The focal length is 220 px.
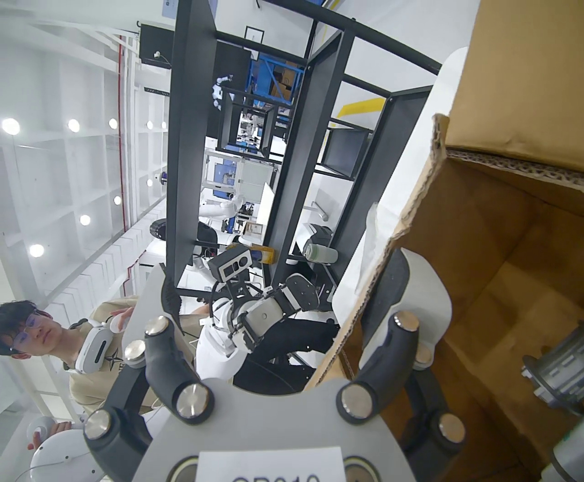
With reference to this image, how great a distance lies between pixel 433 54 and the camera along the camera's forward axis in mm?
1057

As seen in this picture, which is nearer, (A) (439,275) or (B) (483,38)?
(B) (483,38)

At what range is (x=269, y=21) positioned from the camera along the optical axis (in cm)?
274.4

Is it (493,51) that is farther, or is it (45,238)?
(45,238)

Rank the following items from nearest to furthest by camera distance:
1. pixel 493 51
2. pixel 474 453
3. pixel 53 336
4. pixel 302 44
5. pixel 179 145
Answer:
pixel 493 51 → pixel 474 453 → pixel 179 145 → pixel 53 336 → pixel 302 44

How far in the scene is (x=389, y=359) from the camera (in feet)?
0.211

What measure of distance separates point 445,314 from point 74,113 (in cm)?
578.6

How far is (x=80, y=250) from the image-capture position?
13.921 feet

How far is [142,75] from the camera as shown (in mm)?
3828

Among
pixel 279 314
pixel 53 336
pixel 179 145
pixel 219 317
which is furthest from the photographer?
pixel 53 336

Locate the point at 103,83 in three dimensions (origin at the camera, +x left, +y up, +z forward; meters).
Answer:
(3.689, 3.121, 4.066)

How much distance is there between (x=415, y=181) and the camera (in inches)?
15.56

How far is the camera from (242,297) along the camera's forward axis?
384 mm

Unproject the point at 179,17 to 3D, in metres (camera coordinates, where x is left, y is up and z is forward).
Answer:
(0.214, 0.443, 0.400)

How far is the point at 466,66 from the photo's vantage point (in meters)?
0.138

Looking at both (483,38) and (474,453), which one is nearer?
(483,38)

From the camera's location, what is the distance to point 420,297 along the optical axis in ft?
0.251

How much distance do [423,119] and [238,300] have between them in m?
0.471

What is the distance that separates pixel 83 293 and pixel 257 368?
463.4 centimetres

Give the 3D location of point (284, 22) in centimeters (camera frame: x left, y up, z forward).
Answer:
(4.3, 290.3, 276.3)

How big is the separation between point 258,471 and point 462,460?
252mm

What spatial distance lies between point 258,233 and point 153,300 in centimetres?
157.4

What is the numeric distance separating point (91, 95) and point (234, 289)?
585.3cm
